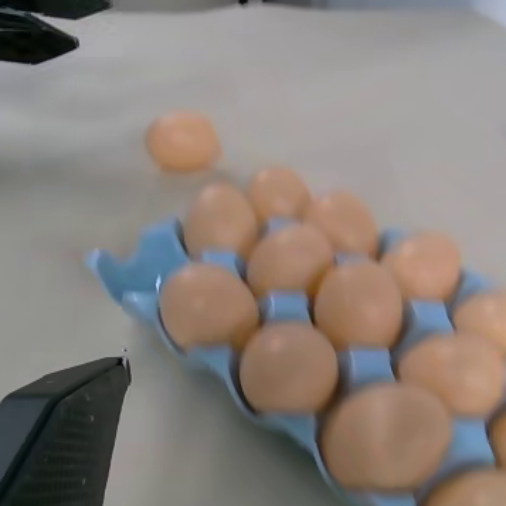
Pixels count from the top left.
For my lab report, what is the width of the loose egg? Measure in meters. Roughly is fine.
Answer:
Roughly 0.05 m
Which is more close to camera, the loose egg or the carton?
Answer:
The carton
